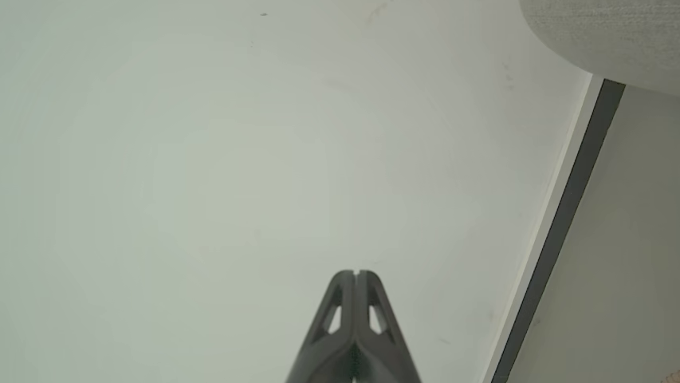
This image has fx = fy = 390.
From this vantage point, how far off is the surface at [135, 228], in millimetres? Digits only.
738
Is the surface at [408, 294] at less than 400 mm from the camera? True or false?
false
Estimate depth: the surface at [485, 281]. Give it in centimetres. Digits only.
79.6
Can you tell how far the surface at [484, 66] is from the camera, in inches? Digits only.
25.4
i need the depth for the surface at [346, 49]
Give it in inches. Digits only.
25.0
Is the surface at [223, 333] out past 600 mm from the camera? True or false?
true
